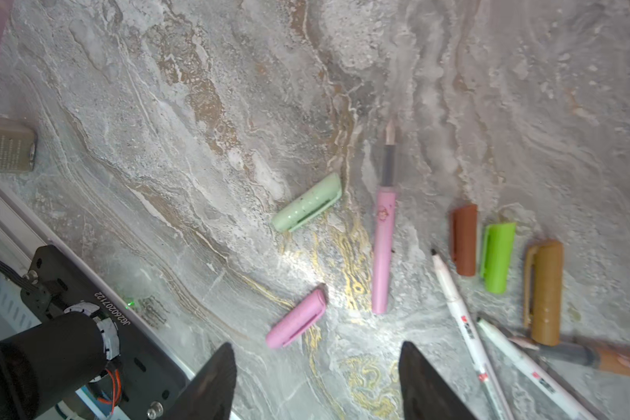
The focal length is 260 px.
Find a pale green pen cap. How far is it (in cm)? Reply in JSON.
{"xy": [314, 201], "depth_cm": 18.7}
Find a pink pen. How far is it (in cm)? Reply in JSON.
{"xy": [387, 192], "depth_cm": 17.3}
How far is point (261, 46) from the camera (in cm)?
19.6
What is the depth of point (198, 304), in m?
0.233
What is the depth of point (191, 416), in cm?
6.6
